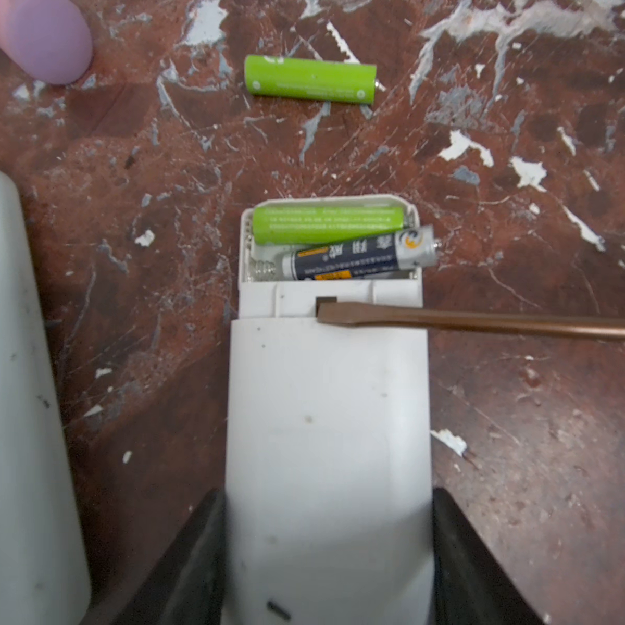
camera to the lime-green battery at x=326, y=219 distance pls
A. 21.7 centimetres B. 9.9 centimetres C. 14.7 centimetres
B
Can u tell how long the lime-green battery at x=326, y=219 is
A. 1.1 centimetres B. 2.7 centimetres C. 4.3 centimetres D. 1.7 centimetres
C
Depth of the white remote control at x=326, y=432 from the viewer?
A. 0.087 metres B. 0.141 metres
A
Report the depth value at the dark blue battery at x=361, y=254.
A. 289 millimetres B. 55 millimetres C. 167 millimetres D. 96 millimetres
D
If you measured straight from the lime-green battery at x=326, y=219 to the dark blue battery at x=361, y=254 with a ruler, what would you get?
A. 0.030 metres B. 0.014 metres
B
